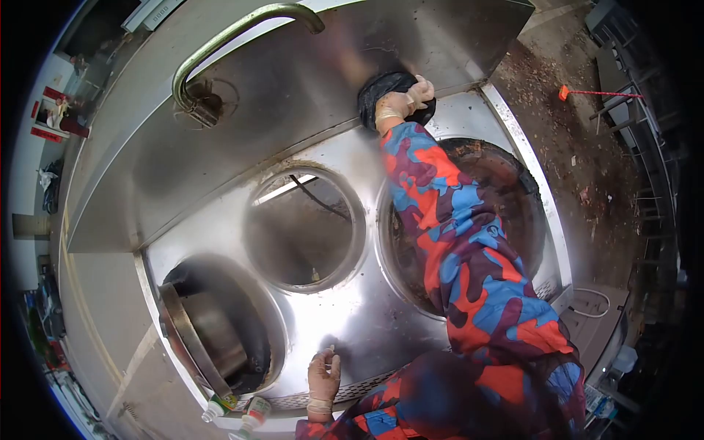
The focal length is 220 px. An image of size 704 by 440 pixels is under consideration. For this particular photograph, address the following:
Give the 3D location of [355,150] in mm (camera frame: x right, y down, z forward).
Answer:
(9, -165, 530)

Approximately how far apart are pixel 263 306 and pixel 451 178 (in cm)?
47.8

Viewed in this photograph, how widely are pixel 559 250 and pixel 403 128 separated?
1.817 feet

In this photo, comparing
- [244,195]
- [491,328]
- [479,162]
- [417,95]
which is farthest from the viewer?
[244,195]

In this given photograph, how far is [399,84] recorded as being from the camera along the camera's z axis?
13.80 inches

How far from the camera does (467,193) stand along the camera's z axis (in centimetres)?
26.6

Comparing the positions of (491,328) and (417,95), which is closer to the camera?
(491,328)

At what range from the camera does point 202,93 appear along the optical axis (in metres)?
0.216

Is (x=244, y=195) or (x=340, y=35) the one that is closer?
(x=340, y=35)

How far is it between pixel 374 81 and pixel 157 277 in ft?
2.966

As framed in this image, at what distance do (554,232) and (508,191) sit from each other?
200mm

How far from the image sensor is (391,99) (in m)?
0.367

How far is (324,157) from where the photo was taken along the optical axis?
526 millimetres

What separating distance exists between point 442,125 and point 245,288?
64.5cm

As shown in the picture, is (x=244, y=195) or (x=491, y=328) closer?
(x=491, y=328)

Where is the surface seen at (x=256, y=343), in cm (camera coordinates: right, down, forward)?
(-22.1, 29.2, 42.9)

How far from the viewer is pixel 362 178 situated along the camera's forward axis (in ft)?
1.733

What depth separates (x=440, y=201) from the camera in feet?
0.920

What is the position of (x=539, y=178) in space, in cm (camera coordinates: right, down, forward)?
(51.1, -11.0, 44.4)

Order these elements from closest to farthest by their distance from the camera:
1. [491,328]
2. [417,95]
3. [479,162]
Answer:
[491,328] < [417,95] < [479,162]

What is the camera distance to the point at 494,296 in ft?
0.549

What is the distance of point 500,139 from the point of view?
49.0cm

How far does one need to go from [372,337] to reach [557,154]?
1.909 m
